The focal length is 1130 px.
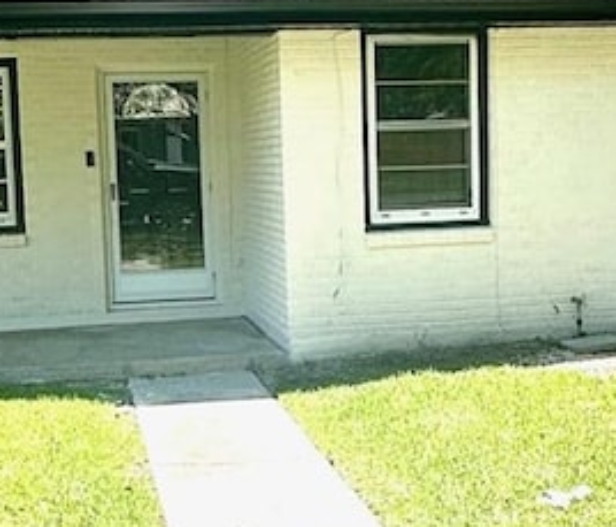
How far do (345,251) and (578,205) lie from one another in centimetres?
203

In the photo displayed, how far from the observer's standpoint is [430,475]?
5714 millimetres

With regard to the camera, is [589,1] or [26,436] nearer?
[26,436]

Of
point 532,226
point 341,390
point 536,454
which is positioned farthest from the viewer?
point 532,226

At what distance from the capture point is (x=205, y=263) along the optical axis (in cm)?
1061

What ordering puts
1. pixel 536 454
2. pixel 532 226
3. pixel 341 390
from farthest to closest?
pixel 532 226 → pixel 341 390 → pixel 536 454

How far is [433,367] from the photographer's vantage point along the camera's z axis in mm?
8344

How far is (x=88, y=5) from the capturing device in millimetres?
7896

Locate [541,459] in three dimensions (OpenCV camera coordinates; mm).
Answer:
(1209, 1010, 5865)

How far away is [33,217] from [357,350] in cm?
333

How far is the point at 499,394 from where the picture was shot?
285 inches

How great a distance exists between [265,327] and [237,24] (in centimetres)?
273

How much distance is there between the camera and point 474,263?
30.1 ft

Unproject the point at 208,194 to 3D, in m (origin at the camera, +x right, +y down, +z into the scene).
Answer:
(-0.93, -0.65, 10.51)

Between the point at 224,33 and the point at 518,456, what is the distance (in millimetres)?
4310

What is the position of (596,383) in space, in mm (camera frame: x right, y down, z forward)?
(1922, 794, 7522)

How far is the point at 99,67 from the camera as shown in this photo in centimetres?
1025

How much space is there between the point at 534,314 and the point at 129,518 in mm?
4947

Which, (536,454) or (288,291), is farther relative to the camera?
(288,291)

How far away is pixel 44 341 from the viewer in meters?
9.53

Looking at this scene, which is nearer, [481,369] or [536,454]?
[536,454]

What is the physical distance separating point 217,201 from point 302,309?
2.16 meters

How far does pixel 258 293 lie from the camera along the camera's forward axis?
9.99m
